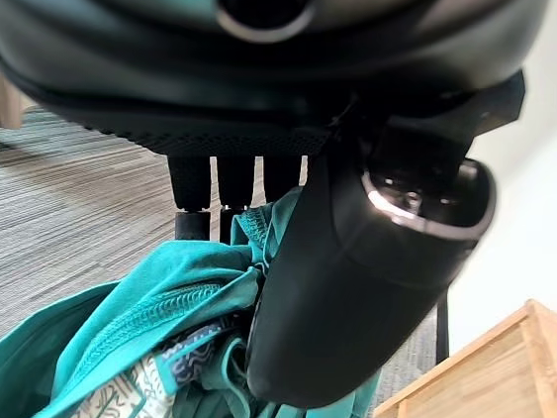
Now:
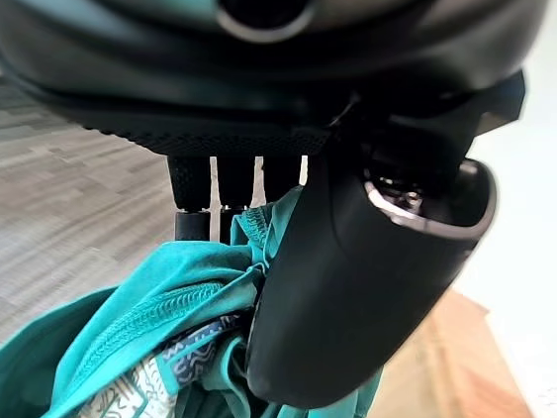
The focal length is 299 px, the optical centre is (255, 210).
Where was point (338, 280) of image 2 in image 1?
on the gripper
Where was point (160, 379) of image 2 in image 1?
moved
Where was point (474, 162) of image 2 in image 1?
on the gripper
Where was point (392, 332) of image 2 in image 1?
on the gripper
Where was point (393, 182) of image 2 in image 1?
on the gripper
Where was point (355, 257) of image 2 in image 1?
on the gripper
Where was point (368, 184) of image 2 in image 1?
on the gripper
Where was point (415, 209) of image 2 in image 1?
on the gripper
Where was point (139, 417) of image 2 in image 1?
moved
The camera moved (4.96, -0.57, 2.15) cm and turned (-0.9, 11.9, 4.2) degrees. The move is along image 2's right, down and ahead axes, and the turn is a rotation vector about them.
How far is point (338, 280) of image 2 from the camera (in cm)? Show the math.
Same point in image 1: it moves with the camera, so can't triangulate
Depth ~ 6.9 cm
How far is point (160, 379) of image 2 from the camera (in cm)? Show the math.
Same point in image 1: it moved, so can't triangulate
Depth ~ 9.5 cm
